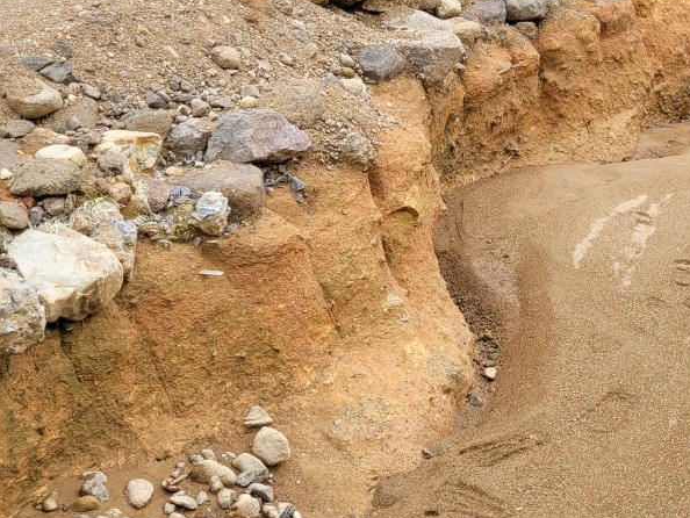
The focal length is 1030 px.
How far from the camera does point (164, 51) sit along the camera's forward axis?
302 cm

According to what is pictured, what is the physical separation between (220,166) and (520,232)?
1.35m

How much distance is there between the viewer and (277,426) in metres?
2.51

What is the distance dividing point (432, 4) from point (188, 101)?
1346 mm

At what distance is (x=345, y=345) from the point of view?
276 cm

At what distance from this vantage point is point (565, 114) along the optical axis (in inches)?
173

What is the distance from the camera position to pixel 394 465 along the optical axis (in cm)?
256

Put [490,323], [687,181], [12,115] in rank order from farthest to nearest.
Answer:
[687,181]
[490,323]
[12,115]

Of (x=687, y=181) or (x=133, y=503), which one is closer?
(x=133, y=503)

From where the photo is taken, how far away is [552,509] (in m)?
2.36

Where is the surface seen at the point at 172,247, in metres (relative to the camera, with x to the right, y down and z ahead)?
(-0.40, -0.03, 2.42)

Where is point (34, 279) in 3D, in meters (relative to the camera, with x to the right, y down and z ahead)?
(-0.62, 0.04, 2.09)

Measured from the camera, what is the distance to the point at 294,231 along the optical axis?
261cm

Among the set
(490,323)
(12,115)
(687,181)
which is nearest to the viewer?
(12,115)

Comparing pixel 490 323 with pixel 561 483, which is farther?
pixel 490 323

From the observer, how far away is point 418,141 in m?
3.16

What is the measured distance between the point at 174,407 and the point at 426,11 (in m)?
2.04

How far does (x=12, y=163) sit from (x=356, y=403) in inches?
40.2

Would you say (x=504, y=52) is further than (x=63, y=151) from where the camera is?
Yes

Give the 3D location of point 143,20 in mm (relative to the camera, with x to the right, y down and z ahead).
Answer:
(-612, -726, 3105)

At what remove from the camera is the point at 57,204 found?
90.9 inches

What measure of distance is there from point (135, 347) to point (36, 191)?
0.41 m

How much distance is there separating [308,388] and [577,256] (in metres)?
1.20
